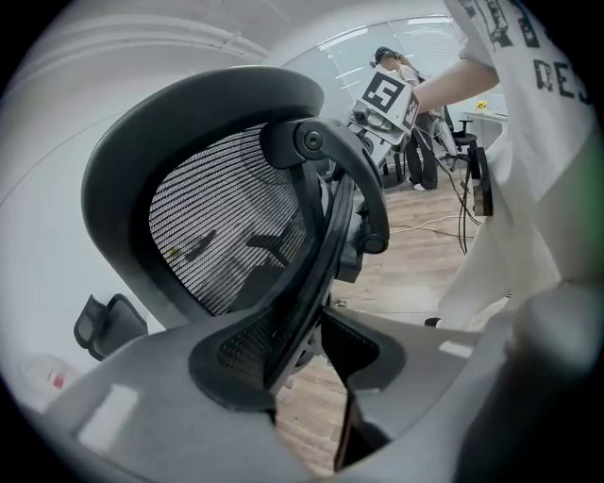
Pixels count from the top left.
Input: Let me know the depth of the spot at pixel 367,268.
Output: approximately 1.180 m
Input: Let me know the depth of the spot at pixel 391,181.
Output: approximately 1.942 m
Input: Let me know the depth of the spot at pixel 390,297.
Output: approximately 0.891 m
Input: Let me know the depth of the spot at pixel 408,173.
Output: approximately 1.854 m
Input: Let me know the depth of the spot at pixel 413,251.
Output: approximately 1.020 m
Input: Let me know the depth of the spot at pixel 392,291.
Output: approximately 0.910 m
